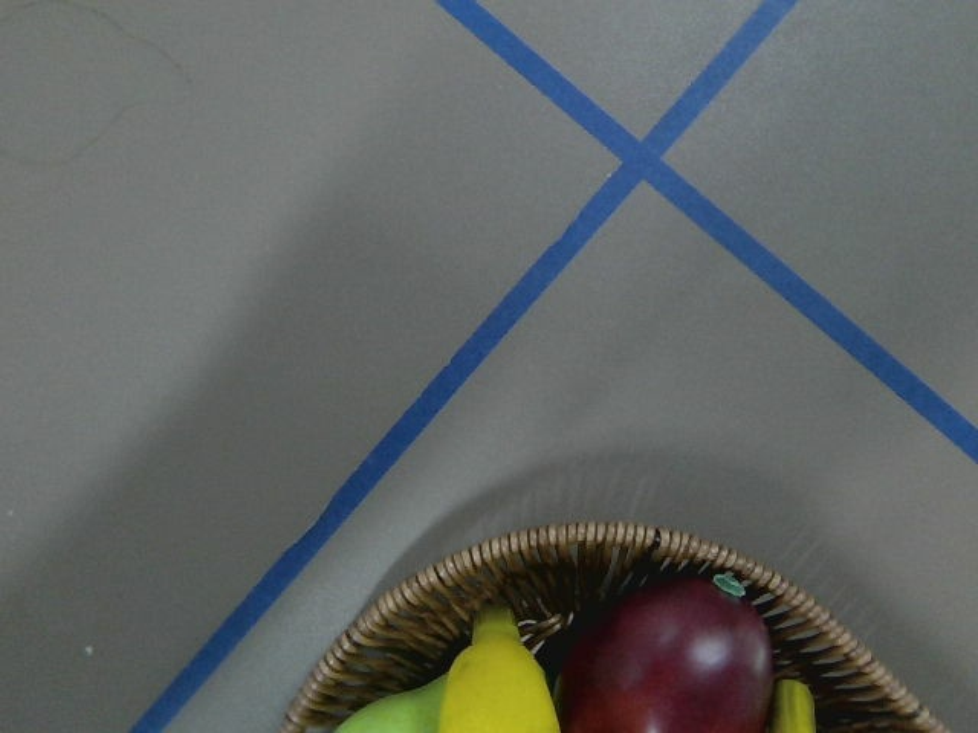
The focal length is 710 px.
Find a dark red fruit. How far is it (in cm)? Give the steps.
Location: (677, 660)
Edges: (570, 654), (770, 654)
Size in the image = 770 - 570 = 200 px
Physical size ≈ 6.2 cm
Distance from the camera = focal length * physical size / size in the image = 710 * 6.2 / 200 = 22.0 cm
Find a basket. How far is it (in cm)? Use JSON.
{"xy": [555, 573], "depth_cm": 25.5}
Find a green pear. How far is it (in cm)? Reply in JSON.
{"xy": [408, 710], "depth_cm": 22.8}
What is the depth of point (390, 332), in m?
0.276
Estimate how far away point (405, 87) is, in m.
0.273
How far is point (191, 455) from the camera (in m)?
0.280
